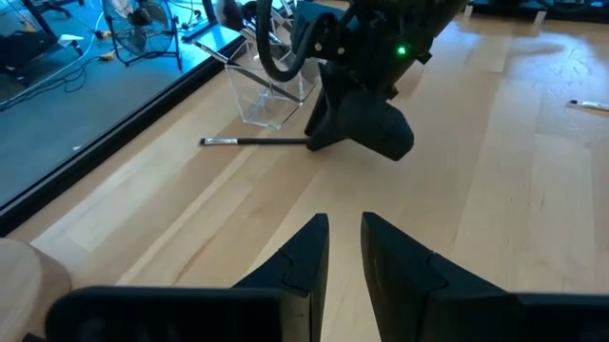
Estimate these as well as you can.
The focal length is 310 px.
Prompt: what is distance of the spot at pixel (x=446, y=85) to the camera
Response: 15.5 in

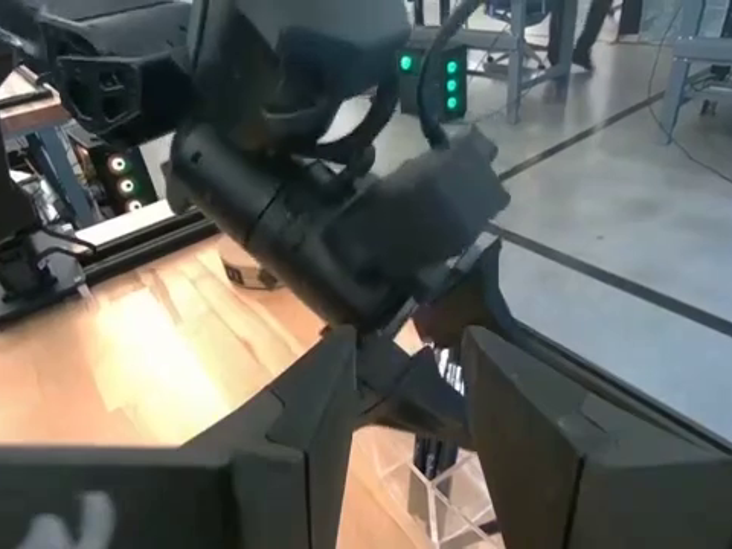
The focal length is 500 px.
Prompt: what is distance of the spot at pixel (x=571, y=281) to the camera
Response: 72.5 in

